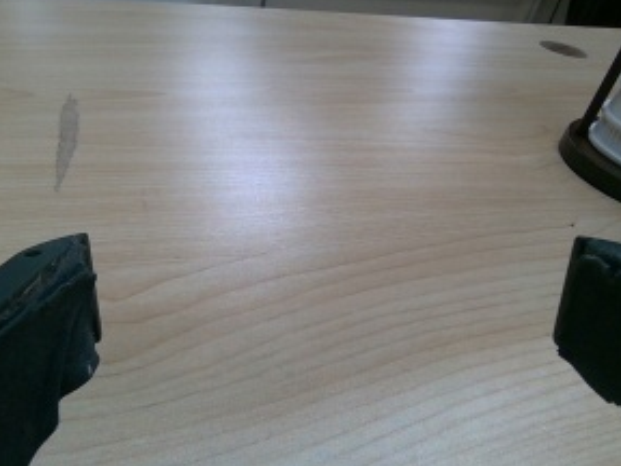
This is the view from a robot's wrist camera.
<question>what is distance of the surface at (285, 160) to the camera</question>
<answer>about 241 mm</answer>
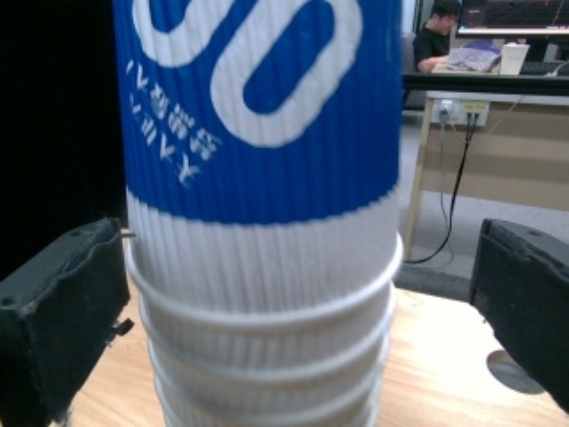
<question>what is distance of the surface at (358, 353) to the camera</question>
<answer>about 103 mm</answer>
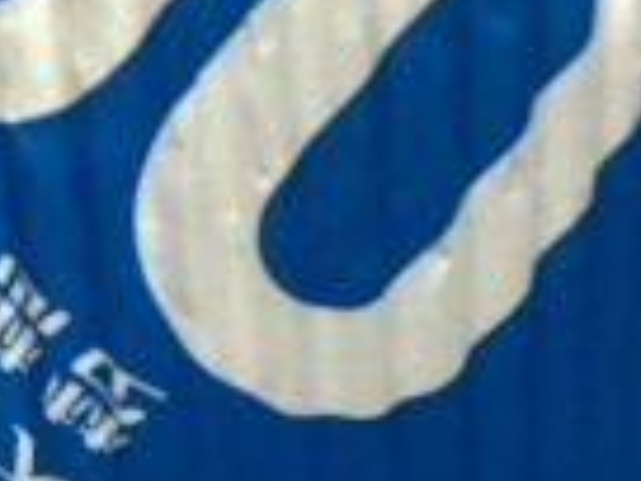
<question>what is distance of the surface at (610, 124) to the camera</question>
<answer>about 57 mm</answer>
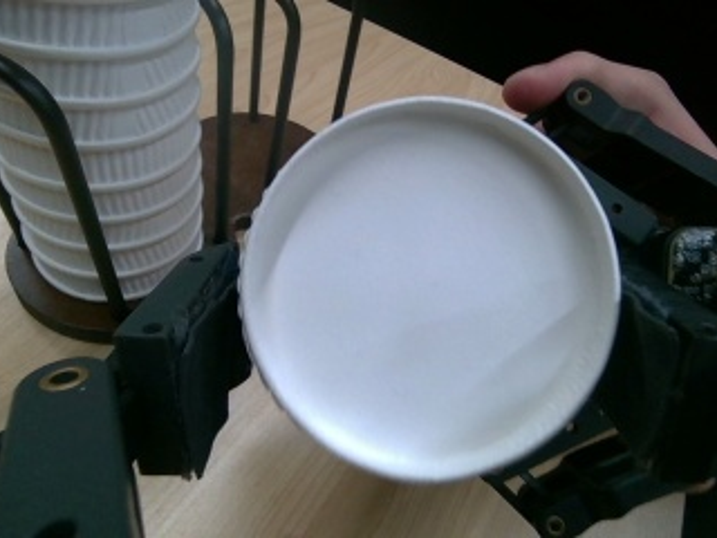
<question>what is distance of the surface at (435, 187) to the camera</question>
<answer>about 87 mm</answer>
